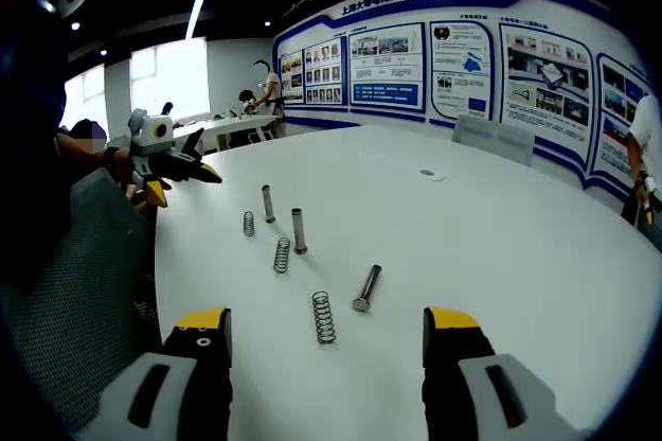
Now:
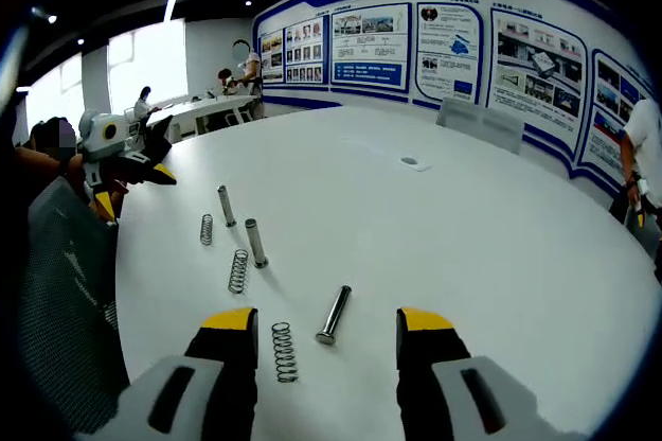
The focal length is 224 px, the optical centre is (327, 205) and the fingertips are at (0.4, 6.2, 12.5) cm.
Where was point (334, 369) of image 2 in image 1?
[368, 331]
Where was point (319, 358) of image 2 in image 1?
[354, 323]
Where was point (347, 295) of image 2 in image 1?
[378, 272]
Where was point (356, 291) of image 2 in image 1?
[384, 270]
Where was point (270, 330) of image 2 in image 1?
[311, 299]
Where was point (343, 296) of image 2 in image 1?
[375, 272]
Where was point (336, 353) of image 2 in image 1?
[370, 318]
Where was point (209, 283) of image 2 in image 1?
[252, 266]
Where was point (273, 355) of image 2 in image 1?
[314, 320]
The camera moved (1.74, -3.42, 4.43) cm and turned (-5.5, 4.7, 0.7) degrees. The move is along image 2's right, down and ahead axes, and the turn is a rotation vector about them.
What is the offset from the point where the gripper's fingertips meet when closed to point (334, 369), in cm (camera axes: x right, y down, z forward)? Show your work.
Match in image 1: (368, 331)
Lens distortion: too large to triangulate
Depth ~ 14.1 cm
Right of the camera ~ 0.5 cm
Down from the camera ~ 12.8 cm
Offset = (right, down, depth) - fingertips = (0.5, 12.8, 14.1) - (0.4, 6.2, 12.5) = (0.1, 6.6, 1.6) cm
Would closing now pinch that exact spot? no
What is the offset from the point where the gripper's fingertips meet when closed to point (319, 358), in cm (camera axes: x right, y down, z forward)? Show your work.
Match in image 1: (354, 323)
Lens distortion: too large to triangulate
Depth ~ 14.9 cm
Right of the camera ~ -0.7 cm
Down from the camera ~ 12.3 cm
Offset = (right, down, depth) - fingertips = (-0.7, 12.3, 14.9) - (0.4, 6.2, 12.5) = (-1.1, 6.1, 2.4) cm
Would closing now pinch that exact spot? no
